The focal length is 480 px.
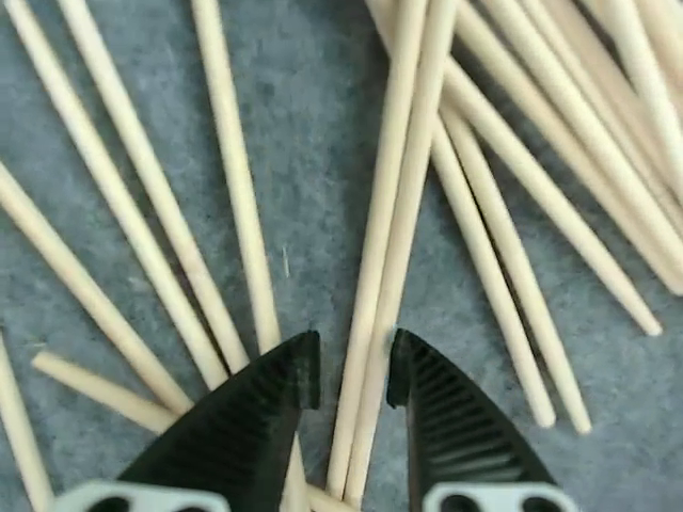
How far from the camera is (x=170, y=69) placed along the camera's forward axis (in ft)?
0.42

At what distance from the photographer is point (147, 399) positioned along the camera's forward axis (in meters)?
0.15

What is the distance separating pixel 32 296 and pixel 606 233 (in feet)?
0.54

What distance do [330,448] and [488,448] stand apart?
76 millimetres

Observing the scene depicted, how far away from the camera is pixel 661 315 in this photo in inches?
5.63

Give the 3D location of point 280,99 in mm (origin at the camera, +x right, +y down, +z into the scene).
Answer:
(-15, -40, 130)

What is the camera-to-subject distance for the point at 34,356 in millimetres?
144

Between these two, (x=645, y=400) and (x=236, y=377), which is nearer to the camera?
(x=236, y=377)

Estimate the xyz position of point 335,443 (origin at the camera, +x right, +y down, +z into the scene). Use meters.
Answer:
(0.000, 0.058, 0.146)

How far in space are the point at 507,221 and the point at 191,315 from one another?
0.09 m

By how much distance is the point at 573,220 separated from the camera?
13.3 centimetres

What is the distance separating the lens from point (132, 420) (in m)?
0.15

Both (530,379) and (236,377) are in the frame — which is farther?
(530,379)

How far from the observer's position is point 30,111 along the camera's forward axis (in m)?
0.13

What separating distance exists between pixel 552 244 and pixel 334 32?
0.275 feet

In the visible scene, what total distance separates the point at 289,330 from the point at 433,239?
0.163 ft

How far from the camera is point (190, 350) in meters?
0.14

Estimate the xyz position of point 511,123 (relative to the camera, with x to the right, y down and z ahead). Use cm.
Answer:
(4.8, -3.5, 13.3)

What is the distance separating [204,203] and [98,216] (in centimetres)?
2.9

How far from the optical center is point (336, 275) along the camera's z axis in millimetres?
140
